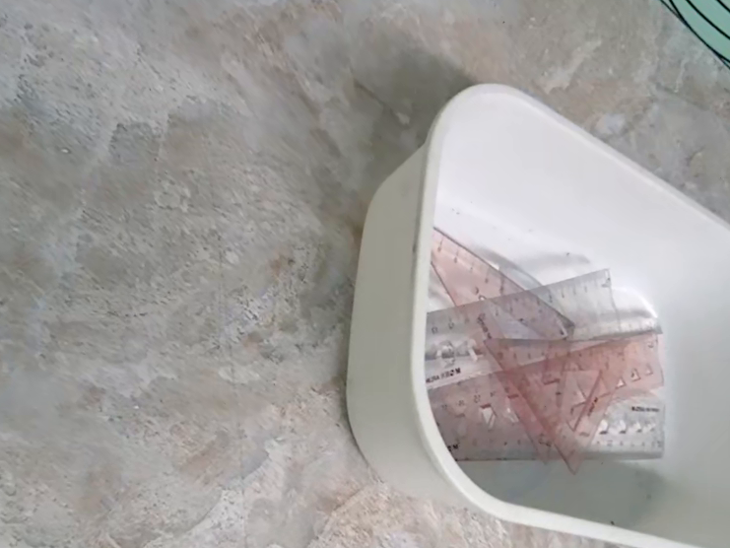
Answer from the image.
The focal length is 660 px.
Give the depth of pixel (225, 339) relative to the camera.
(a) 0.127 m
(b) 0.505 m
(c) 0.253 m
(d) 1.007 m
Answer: (c) 0.253 m
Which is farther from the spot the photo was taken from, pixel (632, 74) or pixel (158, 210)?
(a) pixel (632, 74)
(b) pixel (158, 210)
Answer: (a) pixel (632, 74)
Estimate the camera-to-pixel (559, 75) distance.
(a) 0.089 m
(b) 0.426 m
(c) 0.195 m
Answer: (b) 0.426 m
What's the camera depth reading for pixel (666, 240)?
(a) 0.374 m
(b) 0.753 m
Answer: (a) 0.374 m
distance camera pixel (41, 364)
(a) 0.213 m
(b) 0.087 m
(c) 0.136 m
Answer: (a) 0.213 m
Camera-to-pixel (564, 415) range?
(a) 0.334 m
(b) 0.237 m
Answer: (a) 0.334 m
